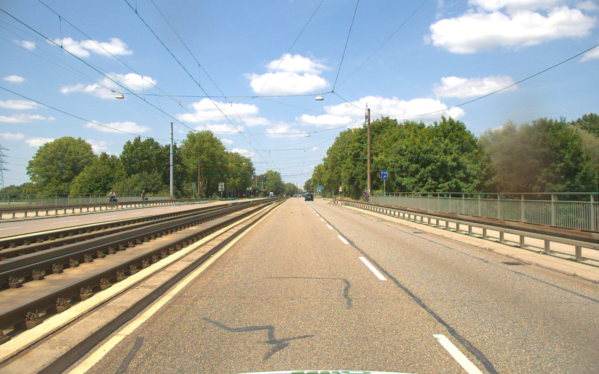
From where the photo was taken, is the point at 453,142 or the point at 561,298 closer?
the point at 561,298

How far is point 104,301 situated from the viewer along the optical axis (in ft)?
20.7

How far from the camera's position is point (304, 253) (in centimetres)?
1217

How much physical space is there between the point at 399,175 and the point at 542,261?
42921 mm

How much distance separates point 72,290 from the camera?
791 cm

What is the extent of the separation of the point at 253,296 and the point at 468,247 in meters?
8.48

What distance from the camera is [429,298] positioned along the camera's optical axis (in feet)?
23.4

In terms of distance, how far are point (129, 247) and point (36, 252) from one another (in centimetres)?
231

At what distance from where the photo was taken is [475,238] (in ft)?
51.3

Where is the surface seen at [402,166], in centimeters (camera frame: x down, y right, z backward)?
(-175, 1031, -5287)

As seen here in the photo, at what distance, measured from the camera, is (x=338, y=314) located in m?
6.20

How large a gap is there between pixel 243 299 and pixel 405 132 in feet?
180

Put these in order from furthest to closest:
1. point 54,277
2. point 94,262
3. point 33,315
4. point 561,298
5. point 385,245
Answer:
1. point 385,245
2. point 94,262
3. point 54,277
4. point 561,298
5. point 33,315

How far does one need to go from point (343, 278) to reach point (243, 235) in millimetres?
8604

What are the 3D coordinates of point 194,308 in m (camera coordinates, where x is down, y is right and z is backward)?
(1.53, -1.42, -6.49)

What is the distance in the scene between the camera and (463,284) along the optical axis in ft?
27.3

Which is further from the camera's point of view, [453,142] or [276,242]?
[453,142]

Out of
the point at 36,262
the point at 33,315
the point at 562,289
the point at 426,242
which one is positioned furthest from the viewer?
the point at 426,242

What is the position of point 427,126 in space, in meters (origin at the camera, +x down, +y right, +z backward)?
(-7.17, 15.96, -65.28)

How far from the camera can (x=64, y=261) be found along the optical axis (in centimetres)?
978

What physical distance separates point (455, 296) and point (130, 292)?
15.1ft

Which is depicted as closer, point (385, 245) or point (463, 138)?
point (385, 245)

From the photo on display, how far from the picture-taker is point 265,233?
17693 mm
